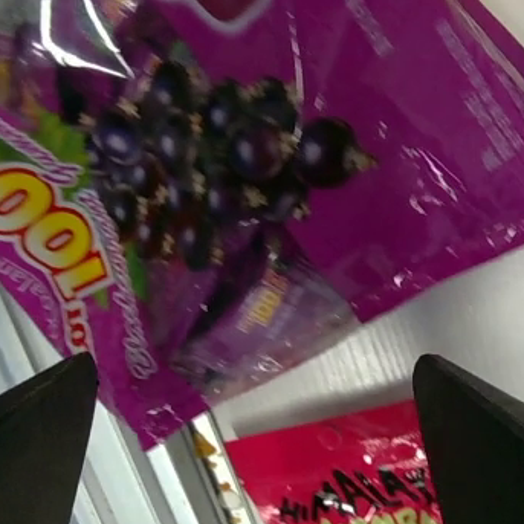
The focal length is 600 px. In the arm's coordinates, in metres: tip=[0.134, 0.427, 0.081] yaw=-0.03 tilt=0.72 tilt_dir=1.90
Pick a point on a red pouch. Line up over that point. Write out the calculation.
Red pouch: at (341, 489)
Going straight down, the gripper lands at: (263, 359)
Gap right in the image ≈ 0.014 m
Gap up in the image ≈ -0.065 m
Image right, in the arm's axes = (cos(yaw), sin(yaw)) = (cos(-0.03), sin(-0.03)) = (1.000, -0.030)
Image up, in the arm's axes = (-sin(yaw), cos(yaw)) = (0.030, 1.000)
Move = gap right · image right + gap up · image up = 0.014 · (1.000, -0.030) + (-0.065) · (0.030, 1.000) = (0.012, -0.065) m
New position = tip + move = (0.134, 0.427) + (0.012, -0.065) = (0.146, 0.362) m
Length of the move = √(0.012² + (-0.065)²) = 0.066 m
Lined up before moving (within 0.02 m)? 0.066 ≥ 0.02, so no
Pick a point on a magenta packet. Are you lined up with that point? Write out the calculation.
Magenta packet: at (222, 142)
Going straight down, the gripper lands at: (263, 359)
Gap right in the image ≈ -0.008 m
Gap up in the image ≈ 0.055 m
Image right, in the arm's axes = (cos(yaw), sin(yaw)) = (cos(-0.03), sin(-0.03)) = (1.000, -0.030)
Image up, in the arm's axes = (-sin(yaw), cos(yaw)) = (0.030, 1.000)
Move = gap right · image right + gap up · image up = -0.008 · (1.000, -0.030) + 0.055 · (0.030, 1.000) = (-0.006, 0.055) m
New position = tip + move = (0.134, 0.427) + (-0.006, 0.055) = (0.128, 0.482) m
Length of the move = √((-0.006)² + 0.055²) = 0.055 m
Lined up (within 0.02 m)? 0.055 ≥ 0.02, so no
